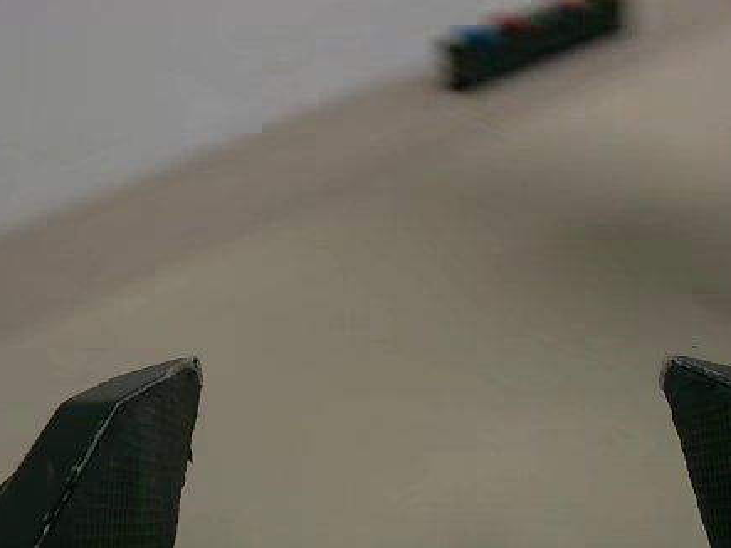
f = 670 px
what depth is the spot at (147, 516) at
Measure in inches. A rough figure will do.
I'd estimate 3 in.
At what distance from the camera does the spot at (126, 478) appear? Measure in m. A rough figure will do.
Depth: 0.07 m.
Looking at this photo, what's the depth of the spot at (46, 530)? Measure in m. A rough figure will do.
Depth: 0.06 m.
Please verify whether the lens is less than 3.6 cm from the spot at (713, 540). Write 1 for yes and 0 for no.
0
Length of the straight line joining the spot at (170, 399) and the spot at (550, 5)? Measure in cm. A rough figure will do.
56 cm or so.
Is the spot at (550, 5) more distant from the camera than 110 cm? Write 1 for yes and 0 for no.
0
